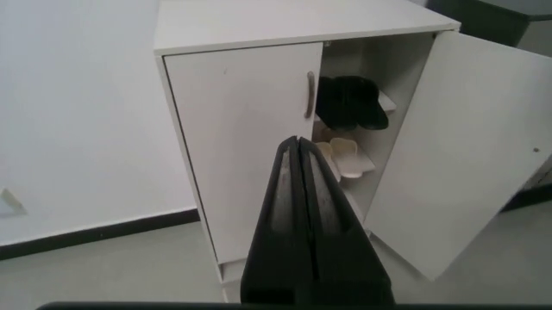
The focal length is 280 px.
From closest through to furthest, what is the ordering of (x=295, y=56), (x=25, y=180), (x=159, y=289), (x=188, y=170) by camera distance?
(x=295, y=56)
(x=188, y=170)
(x=25, y=180)
(x=159, y=289)

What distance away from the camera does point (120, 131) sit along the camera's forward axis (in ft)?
2.791

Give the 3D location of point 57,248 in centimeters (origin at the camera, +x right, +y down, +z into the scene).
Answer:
(-85.7, 35.3, 109.5)

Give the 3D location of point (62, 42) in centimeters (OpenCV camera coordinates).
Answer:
(-50.9, -27.8, 66.6)

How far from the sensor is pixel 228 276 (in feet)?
3.372

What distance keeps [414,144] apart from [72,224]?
1.201 m

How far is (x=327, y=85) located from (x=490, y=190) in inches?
18.06

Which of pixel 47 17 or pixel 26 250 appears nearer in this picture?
pixel 47 17

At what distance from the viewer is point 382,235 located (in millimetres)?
967

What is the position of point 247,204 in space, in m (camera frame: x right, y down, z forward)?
(-0.075, 0.121, 0.747)

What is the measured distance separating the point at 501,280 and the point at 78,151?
1573mm

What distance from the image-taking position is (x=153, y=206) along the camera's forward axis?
1096 millimetres

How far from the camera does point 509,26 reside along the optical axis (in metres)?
0.626

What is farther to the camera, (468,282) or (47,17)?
(468,282)

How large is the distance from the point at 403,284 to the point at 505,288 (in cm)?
38.7

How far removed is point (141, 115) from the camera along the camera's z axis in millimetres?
835

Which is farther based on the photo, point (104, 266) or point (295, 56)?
point (104, 266)

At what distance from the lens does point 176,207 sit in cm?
113.2

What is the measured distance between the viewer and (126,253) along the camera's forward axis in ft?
3.604

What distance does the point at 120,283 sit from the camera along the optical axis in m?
1.023

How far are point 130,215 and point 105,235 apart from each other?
0.466ft

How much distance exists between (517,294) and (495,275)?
79 millimetres

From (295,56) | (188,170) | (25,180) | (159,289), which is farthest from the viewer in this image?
(159,289)
